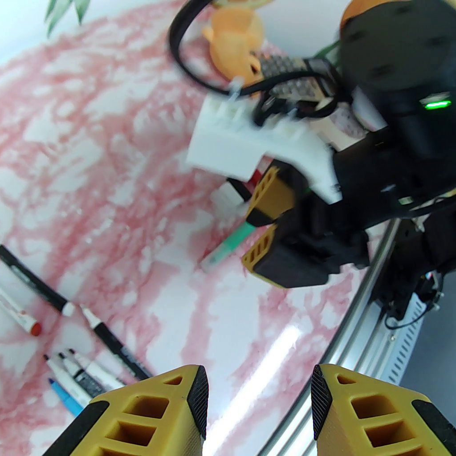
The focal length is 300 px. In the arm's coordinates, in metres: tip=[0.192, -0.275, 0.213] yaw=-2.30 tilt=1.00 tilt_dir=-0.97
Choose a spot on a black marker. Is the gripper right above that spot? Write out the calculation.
Black marker: pixel (101, 330)
Where the gripper would land: (171, 369)
Offset right in the picture ≈ -0.071 m
Offset up in the picture ≈ 0.029 m
Picture right, in the arm's axes = (cos(yaw), sin(yaw)) = (cos(-2.30), sin(-2.30)) = (-0.666, -0.746)
Picture up, in the arm's axes = (-sin(yaw), cos(yaw)) = (0.746, -0.666)
Move = offset right * picture right + offset up * picture up = -0.071 * (-0.666, -0.746) + 0.029 * (0.746, -0.666) = (0.069, 0.034) m
Target = tip + move = (0.192, -0.275) + (0.069, 0.034) = (0.261, -0.241) m
Length of the move = sqrt(0.069^2 + 0.034^2) = 0.077 m
Lined up (within 0.02 m)? 0.077 >= 0.02, so no
